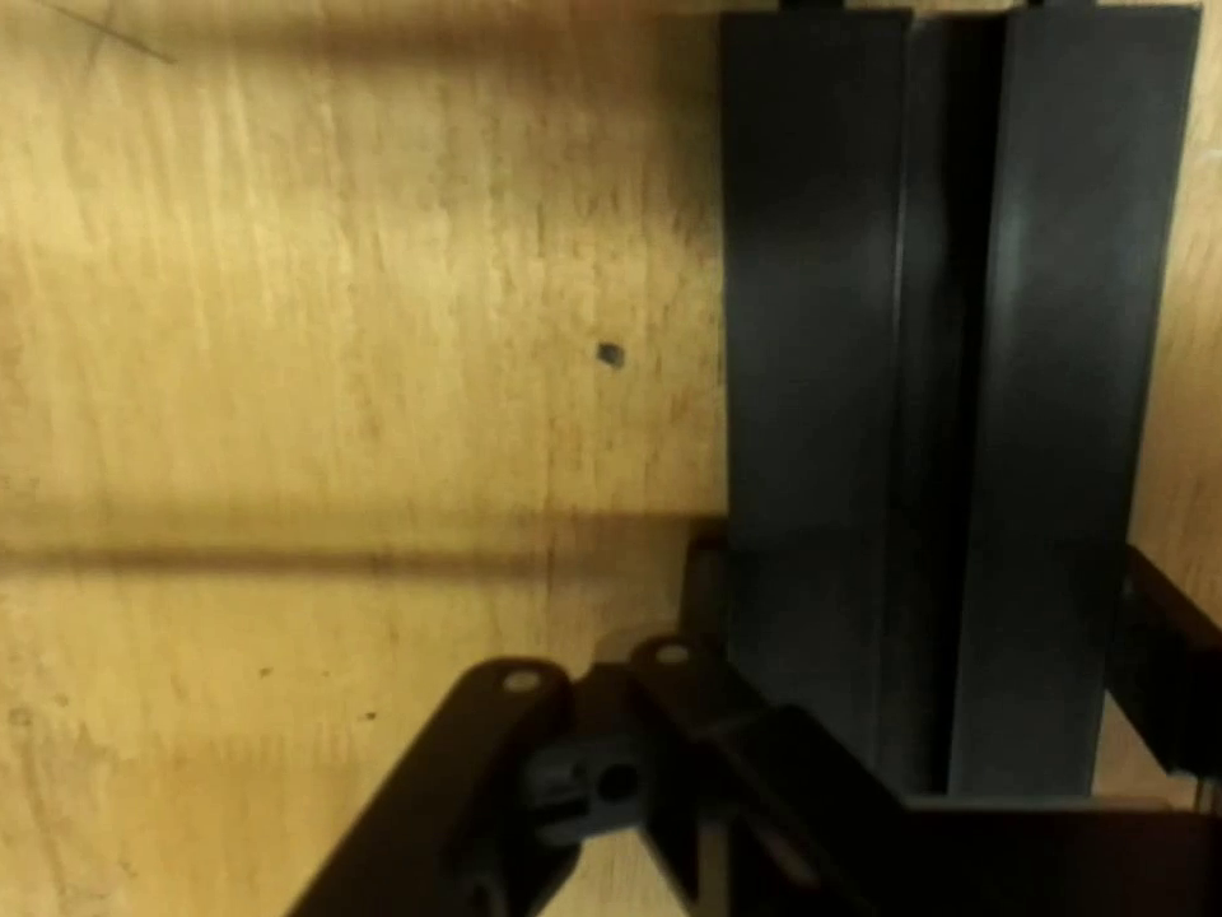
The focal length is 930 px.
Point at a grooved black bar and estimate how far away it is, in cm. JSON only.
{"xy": [1097, 61], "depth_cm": 12.1}
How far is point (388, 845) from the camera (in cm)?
8.7
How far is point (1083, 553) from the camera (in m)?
0.148
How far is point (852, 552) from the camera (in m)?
0.147
